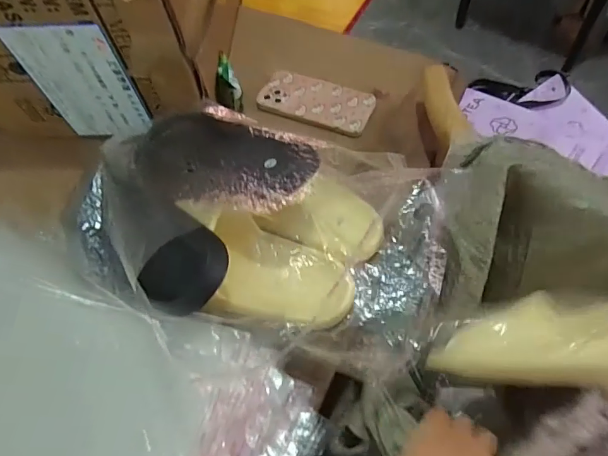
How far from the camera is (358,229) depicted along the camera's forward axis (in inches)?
19.96

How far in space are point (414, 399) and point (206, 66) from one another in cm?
47.6

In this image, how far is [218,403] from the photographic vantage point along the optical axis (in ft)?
1.239

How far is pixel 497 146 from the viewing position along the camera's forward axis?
1.506ft

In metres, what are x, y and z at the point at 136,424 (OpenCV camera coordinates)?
(-0.143, 0.169, 0.386)

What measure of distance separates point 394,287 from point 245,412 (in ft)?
0.653

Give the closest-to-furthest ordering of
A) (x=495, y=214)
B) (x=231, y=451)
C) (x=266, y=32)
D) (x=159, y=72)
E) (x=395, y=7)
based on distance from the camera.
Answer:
1. (x=231, y=451)
2. (x=495, y=214)
3. (x=159, y=72)
4. (x=266, y=32)
5. (x=395, y=7)

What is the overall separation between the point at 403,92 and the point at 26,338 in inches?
21.01

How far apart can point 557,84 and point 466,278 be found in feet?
1.630

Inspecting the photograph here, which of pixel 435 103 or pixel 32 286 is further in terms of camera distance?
pixel 435 103

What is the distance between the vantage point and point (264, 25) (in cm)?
72.5

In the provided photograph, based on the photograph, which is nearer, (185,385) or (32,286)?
(185,385)

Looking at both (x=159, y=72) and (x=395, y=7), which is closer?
(x=159, y=72)

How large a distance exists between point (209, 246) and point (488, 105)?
0.550 metres

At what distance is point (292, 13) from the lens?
2.773 feet

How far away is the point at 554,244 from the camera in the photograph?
17.01 inches

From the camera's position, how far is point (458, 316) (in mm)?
462

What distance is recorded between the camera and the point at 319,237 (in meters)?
0.501

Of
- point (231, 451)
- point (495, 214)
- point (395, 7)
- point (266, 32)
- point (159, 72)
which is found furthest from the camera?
point (395, 7)

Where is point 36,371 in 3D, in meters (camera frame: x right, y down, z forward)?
(-0.237, 0.129, 0.412)

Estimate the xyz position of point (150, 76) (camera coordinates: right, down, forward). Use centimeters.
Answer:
(-17.3, -17.3, 51.7)

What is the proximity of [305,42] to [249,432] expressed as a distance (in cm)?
59.1

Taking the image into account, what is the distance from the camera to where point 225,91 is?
0.588 m
